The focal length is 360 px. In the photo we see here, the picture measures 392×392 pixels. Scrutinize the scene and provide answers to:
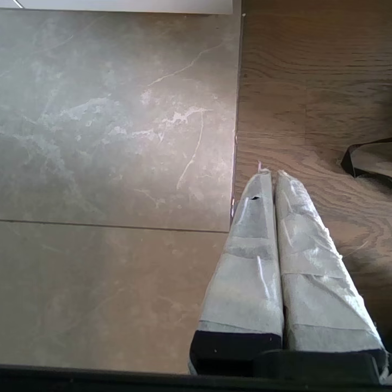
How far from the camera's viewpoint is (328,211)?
0.62 metres

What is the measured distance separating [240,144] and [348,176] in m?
0.21

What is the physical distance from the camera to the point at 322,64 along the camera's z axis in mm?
658

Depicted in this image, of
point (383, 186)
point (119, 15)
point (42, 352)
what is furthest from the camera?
point (119, 15)

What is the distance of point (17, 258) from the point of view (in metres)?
0.69

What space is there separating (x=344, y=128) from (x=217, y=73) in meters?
0.27

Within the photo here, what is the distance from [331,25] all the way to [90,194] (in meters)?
0.57

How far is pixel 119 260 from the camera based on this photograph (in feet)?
2.17

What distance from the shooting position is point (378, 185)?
2.004ft

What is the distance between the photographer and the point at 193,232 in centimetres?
65.0

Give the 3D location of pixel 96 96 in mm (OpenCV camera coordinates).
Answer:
(-190, -194, 716)

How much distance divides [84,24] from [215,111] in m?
0.33

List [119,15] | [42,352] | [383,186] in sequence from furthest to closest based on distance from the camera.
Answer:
[119,15] → [42,352] → [383,186]

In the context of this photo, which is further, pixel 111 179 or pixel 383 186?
pixel 111 179

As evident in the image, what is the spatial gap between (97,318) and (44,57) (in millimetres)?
521

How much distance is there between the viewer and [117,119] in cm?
70.3

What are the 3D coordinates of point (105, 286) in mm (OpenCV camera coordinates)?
(-161, 164, 656)

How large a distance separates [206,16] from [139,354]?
0.66m

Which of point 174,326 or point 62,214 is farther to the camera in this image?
point 62,214

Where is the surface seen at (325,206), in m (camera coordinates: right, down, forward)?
(0.240, 0.020, 0.620)

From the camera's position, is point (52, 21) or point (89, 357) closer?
point (89, 357)

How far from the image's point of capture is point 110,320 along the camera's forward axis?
2.118 feet

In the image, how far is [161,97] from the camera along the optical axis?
0.70 metres
